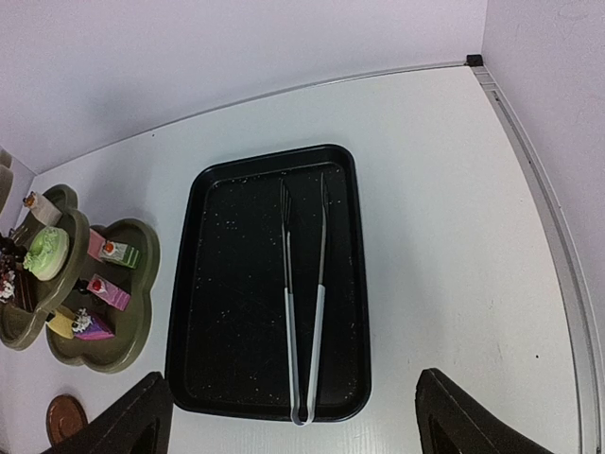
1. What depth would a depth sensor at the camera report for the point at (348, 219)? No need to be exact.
0.40 m
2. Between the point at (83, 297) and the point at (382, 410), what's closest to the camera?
The point at (382, 410)
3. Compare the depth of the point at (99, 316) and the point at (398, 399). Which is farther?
The point at (99, 316)
